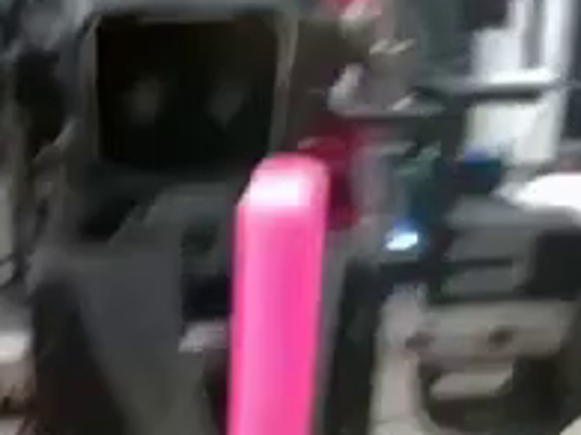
Prompt: Tell which is farther away: the surface at (102, 388) or the surface at (445, 233).
Response: surface at (445, 233)

Prompt: Do you think the surface at (114, 37) or the surface at (448, 373) is closer to the camera?
Response: surface at (114, 37)

Prompt: I'd like to know the distance between the surface at (114, 37) and the surface at (448, 373). In m, please.
Response: 0.111

